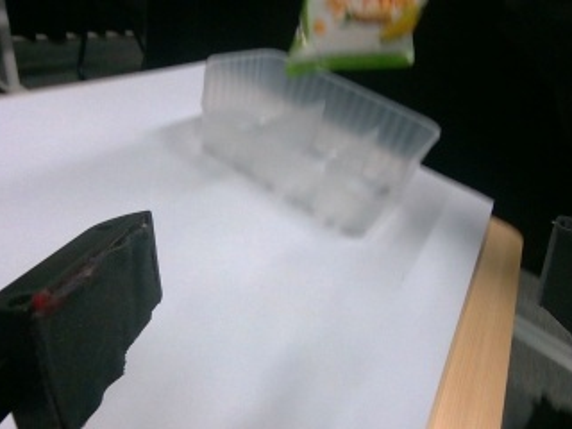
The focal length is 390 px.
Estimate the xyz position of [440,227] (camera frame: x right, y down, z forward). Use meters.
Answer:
(0.177, 0.015, 0.432)

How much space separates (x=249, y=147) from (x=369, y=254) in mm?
162

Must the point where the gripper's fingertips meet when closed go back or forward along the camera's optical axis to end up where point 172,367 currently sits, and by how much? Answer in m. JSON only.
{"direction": "forward", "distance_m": 0.128}

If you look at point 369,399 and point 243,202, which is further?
point 243,202

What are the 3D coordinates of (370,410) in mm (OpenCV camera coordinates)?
(55, 126, 244)

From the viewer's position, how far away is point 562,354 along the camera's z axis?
3.825ft

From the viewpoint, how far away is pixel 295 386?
0.25 meters

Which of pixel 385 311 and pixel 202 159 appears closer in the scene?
pixel 385 311

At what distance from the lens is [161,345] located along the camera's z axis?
0.25 metres

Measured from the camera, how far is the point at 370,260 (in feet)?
1.18

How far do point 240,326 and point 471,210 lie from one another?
0.35 m

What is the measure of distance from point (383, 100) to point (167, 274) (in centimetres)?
29.8

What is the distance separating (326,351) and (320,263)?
0.09 meters

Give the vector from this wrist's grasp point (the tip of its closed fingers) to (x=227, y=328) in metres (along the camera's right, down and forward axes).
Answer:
(-0.057, 0.071, 0.157)

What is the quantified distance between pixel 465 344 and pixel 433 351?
5.5 cm

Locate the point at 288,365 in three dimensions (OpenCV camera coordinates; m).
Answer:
(0.002, 0.100, 0.258)

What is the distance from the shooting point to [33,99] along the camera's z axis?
441 mm

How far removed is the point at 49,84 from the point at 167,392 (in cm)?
199.4

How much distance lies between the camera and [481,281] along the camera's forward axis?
39.8 centimetres

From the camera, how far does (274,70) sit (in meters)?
0.48

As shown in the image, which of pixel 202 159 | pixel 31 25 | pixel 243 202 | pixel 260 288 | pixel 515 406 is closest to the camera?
pixel 260 288

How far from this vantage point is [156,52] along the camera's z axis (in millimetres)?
1552

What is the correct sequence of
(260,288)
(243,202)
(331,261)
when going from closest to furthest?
(260,288) → (331,261) → (243,202)

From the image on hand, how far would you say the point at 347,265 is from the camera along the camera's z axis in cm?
34.7

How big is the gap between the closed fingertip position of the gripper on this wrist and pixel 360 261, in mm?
250

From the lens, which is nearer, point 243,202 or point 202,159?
point 243,202

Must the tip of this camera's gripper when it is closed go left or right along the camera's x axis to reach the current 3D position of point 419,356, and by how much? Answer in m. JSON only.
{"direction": "right", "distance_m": 0.083}
